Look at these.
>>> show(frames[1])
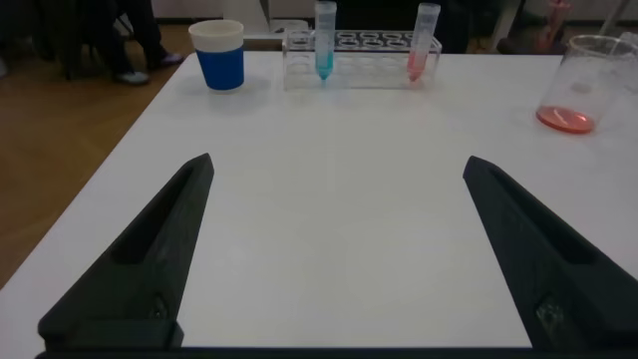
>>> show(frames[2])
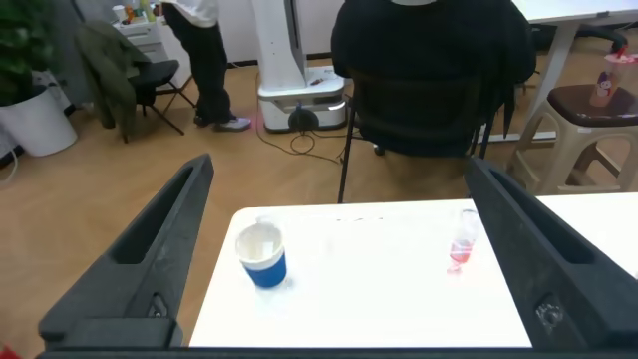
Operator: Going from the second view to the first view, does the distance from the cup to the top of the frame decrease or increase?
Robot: decrease
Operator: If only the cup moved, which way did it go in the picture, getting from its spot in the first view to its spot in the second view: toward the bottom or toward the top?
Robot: toward the bottom
